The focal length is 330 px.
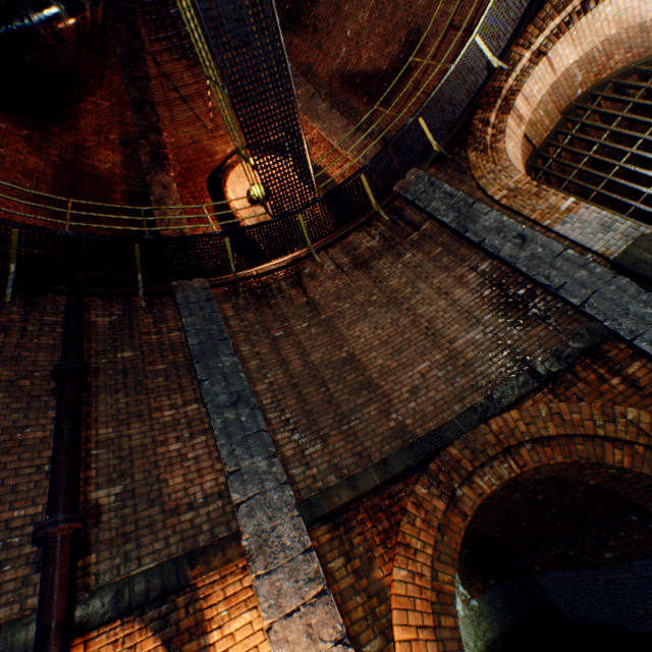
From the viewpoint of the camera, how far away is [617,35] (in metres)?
6.68

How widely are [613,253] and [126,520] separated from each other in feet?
23.7

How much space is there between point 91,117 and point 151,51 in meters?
2.68

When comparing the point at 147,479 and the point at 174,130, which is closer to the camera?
the point at 147,479

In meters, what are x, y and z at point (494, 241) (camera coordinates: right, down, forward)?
(2.98, -1.48, 5.76)

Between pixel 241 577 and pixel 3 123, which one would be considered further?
pixel 3 123

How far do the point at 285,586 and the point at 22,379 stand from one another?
13.7 ft

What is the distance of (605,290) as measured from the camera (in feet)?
15.1

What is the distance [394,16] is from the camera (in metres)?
8.32

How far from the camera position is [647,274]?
14.4 ft

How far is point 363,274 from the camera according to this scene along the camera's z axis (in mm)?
6859

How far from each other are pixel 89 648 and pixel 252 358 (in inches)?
146

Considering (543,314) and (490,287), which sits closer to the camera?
(543,314)

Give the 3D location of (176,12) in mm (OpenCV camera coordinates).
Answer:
(-4167, -8746, 9102)

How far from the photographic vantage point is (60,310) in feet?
17.8

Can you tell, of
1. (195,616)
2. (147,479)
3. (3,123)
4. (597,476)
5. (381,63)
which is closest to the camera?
(195,616)

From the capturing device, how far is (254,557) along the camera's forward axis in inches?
133

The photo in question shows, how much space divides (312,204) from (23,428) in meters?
5.86

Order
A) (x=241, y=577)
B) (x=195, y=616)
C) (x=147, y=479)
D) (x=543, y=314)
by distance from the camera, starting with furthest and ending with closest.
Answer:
1. (x=543, y=314)
2. (x=147, y=479)
3. (x=241, y=577)
4. (x=195, y=616)

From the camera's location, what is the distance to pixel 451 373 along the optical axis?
5082mm

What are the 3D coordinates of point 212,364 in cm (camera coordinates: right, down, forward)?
(-181, 61, 521)

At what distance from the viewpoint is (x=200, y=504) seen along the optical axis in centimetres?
383

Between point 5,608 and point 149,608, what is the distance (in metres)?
1.11
